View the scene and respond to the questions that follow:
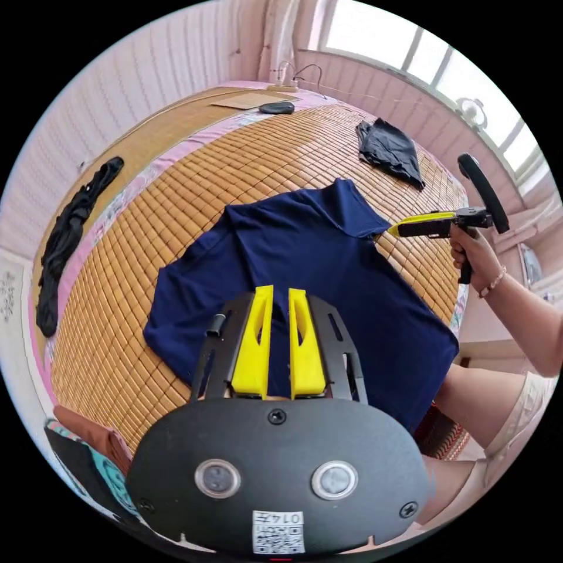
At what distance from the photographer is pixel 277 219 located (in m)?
0.36

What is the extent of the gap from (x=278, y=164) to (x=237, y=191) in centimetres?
16.1

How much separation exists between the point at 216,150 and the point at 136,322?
60.1 cm

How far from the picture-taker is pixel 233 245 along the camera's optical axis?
347 millimetres

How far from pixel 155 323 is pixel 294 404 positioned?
37.1 cm

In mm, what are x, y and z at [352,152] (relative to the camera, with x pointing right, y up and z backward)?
(265, 515, -470)

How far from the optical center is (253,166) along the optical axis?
41.8cm

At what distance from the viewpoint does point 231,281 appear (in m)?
0.33

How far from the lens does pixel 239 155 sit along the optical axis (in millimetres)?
433

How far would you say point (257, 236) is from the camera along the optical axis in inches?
14.13

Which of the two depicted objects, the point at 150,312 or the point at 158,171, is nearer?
the point at 150,312

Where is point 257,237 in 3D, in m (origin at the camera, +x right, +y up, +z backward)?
(-0.056, 0.112, -0.358)

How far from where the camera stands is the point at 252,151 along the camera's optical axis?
0.44 m

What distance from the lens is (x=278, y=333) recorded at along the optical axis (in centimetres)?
31.2

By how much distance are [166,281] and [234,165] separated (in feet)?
1.31

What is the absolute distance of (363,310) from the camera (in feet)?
1.10

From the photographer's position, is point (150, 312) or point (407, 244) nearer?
point (150, 312)

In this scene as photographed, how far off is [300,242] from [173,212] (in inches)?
14.07

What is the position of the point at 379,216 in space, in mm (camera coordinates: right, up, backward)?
(267, 199, -391)

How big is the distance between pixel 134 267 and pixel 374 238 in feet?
2.05

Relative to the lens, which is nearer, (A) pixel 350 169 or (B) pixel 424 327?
(B) pixel 424 327
